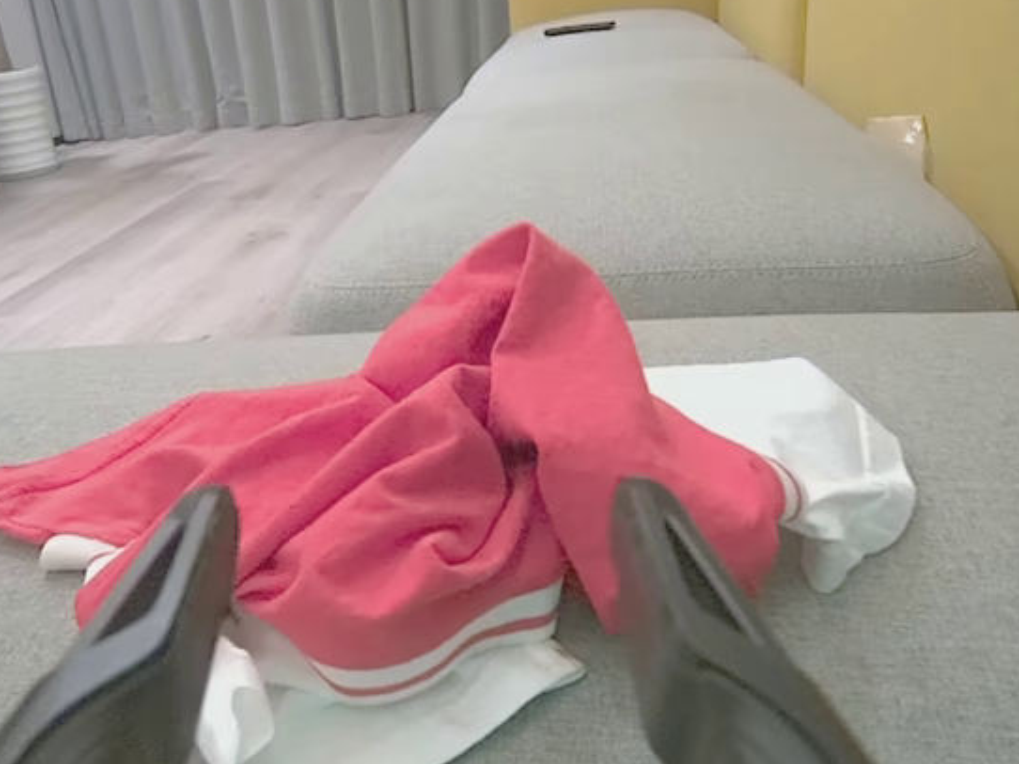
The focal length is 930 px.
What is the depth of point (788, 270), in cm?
67.0
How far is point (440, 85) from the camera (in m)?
3.86
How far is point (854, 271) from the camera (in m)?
0.66
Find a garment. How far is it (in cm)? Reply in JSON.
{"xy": [422, 473], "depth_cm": 23.2}
